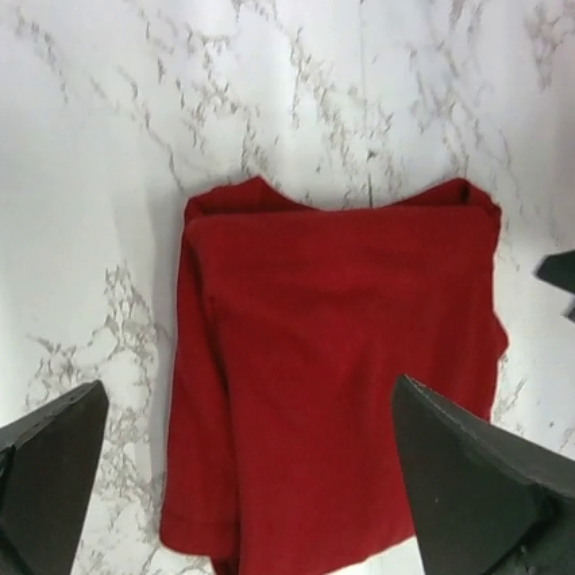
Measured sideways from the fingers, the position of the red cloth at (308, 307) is three centimetres right.
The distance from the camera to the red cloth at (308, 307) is twenty-six centimetres.
